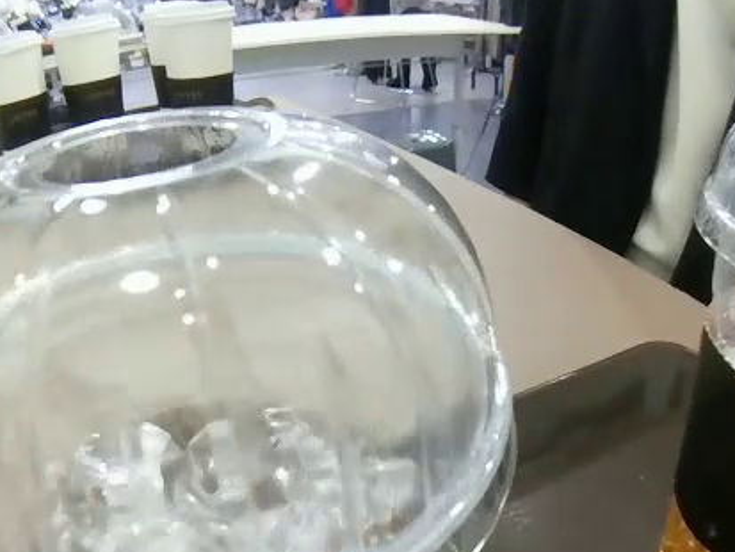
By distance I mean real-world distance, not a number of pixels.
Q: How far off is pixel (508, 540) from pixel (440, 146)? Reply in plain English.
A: The distance separating pixel (440, 146) and pixel (508, 540) is roughly 230.2 cm.
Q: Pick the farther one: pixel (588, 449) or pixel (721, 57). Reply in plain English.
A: Ranking pixel (588, 449) and pixel (721, 57) by depth, the farther comes out as pixel (721, 57).
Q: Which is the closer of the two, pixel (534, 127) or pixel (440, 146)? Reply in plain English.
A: Between pixel (534, 127) and pixel (440, 146), the one more in the foreground is pixel (534, 127).
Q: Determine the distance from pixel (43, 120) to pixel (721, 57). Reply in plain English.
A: The 3D distance between pixel (43, 120) and pixel (721, 57) comes to 70.5 cm.
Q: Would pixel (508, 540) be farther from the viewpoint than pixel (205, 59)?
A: No.
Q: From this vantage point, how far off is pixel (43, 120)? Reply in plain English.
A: The distance between the lens and pixel (43, 120) is 69.2 cm.
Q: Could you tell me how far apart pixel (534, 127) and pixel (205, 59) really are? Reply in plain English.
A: A straight line from pixel (534, 127) to pixel (205, 59) would be 36.2 cm long.
